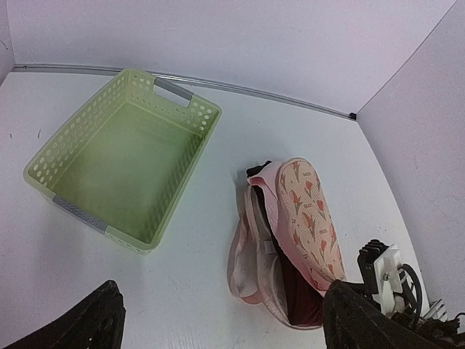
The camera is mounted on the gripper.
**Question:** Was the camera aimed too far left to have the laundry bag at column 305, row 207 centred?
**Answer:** yes

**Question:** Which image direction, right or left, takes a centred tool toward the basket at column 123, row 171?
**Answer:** left

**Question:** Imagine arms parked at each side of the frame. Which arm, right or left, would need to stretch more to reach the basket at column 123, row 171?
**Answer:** right

